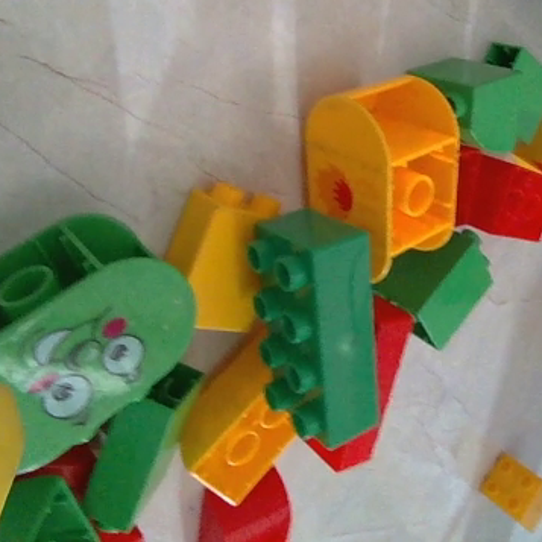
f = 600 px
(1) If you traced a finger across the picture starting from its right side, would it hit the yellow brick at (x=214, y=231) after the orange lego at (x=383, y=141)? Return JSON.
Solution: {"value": "yes"}
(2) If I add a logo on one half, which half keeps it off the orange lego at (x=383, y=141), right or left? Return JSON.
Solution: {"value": "left"}
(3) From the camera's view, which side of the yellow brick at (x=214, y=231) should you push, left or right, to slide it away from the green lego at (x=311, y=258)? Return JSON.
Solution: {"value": "right"}
